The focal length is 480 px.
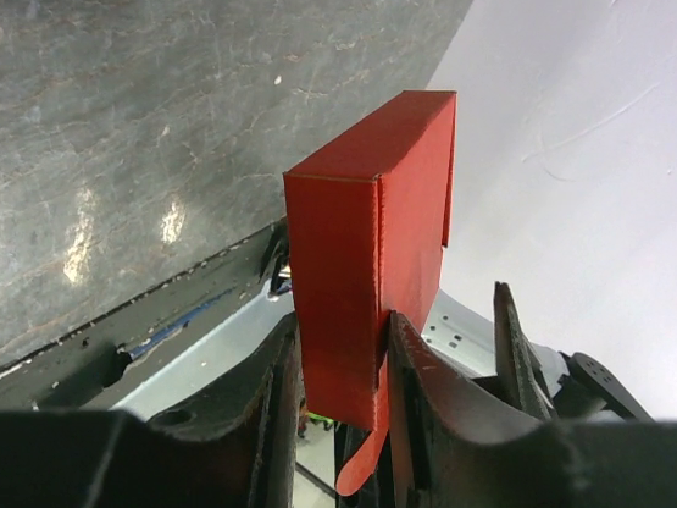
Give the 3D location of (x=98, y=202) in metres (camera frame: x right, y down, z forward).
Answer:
(-0.114, -0.025, 0.229)

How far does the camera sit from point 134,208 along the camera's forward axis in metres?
0.258

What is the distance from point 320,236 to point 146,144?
151 mm

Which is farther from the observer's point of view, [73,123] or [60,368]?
[60,368]

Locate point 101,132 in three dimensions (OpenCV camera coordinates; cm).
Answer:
(-10.1, -5.2, 20.4)

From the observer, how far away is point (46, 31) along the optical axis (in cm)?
15.7

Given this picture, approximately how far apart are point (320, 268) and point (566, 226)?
28.55 inches

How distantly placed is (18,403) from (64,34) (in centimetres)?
20.9

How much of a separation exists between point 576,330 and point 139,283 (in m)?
0.746

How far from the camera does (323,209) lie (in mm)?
120

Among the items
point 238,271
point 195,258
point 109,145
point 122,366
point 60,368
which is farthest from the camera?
point 238,271

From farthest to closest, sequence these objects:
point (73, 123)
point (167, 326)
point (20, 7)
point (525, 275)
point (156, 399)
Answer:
point (525, 275), point (167, 326), point (73, 123), point (20, 7), point (156, 399)

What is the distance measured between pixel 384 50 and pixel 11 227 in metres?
0.369

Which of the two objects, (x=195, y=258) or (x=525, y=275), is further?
(x=525, y=275)

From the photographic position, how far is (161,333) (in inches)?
14.96

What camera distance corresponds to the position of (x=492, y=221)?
2.603 ft

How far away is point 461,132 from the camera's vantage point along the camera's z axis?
75.4cm

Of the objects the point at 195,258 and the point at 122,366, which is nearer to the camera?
the point at 122,366

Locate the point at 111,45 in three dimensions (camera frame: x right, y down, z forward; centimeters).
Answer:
(-8.6, -7.9, 18.2)

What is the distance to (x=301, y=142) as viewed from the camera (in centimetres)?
41.1

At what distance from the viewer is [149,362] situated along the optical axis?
0.386 meters

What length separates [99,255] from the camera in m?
0.255

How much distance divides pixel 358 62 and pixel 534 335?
626mm
